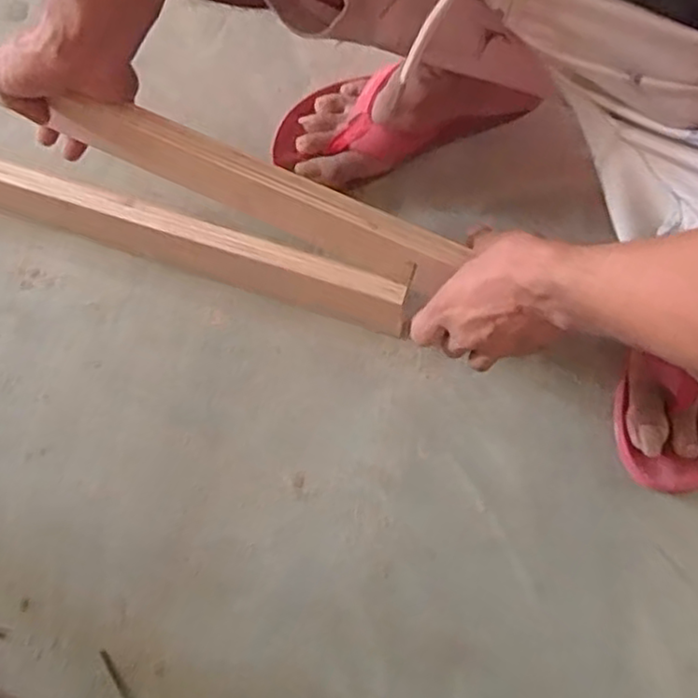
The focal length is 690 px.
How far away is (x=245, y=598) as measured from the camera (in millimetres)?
539

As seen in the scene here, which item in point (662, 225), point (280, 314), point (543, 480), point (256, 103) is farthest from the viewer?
point (256, 103)

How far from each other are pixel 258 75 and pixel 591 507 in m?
0.52

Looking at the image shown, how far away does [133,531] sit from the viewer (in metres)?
0.56

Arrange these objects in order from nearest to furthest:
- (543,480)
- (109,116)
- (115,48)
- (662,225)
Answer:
(662,225)
(115,48)
(109,116)
(543,480)

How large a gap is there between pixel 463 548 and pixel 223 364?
10.10 inches

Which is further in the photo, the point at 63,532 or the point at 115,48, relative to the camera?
the point at 63,532

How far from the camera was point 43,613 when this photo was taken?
543 mm

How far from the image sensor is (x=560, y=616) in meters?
0.53

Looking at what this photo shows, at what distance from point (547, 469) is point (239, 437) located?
0.844 ft

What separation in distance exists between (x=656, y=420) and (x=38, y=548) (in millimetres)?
510

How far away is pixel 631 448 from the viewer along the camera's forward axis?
0.55 meters

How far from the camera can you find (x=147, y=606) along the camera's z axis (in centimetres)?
54.2

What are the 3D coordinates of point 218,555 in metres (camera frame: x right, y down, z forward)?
(-0.106, 0.167, 0.552)

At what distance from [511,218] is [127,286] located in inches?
14.42

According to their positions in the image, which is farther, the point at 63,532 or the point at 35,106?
the point at 63,532

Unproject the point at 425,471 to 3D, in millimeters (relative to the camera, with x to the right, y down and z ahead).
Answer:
(64, 102, 569)

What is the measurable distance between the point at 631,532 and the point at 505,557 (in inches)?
4.08

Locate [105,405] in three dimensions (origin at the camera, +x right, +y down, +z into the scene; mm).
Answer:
(-213, 50, 598)

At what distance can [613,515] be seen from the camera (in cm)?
55.3

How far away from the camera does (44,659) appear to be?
1.747 feet

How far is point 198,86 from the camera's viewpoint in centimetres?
69.8
